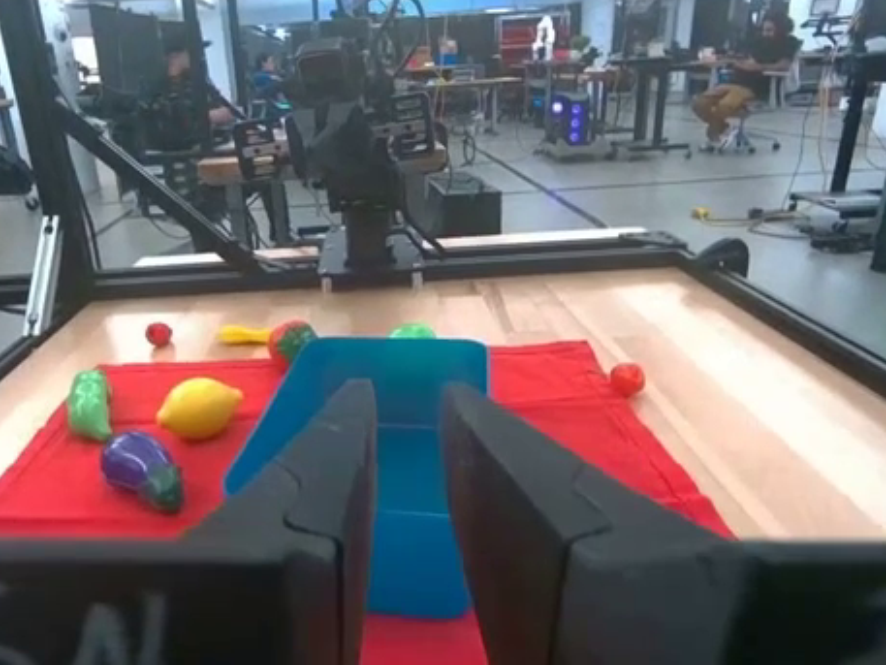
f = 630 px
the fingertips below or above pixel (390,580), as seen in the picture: Above.
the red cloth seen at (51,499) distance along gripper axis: 24 cm.
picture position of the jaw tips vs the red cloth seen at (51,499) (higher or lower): Higher.
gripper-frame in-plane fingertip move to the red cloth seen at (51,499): 20 cm left, 19 cm down.
